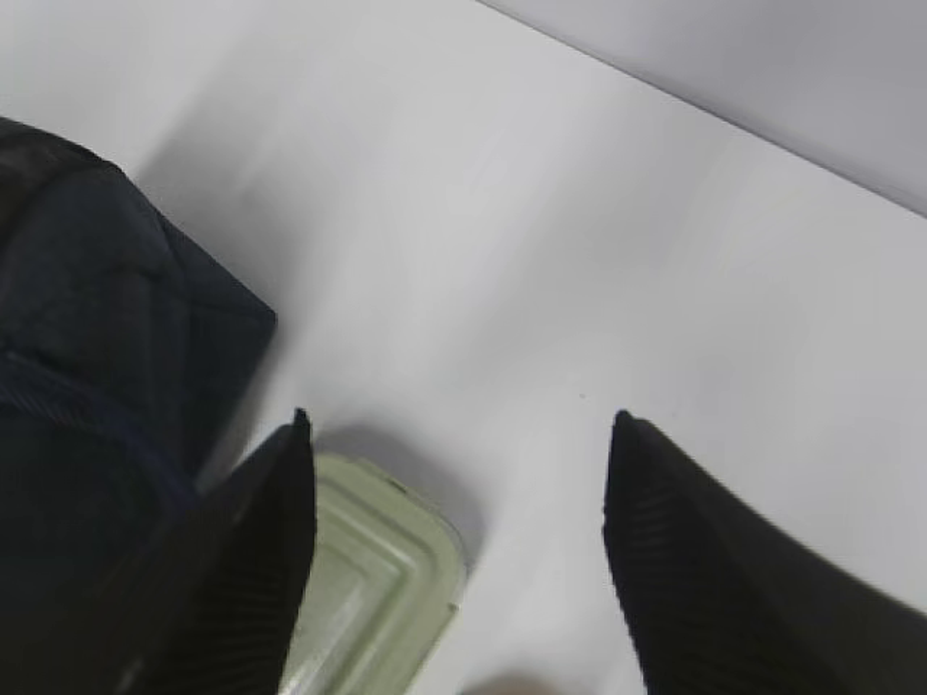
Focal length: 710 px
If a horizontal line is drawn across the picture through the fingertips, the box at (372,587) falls below it.
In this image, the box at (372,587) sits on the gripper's left.
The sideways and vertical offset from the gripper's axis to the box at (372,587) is 3.6 centimeters to the left and 16.3 centimeters down.
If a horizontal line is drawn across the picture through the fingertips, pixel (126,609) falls below it.
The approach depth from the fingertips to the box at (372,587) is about 13.9 centimeters.
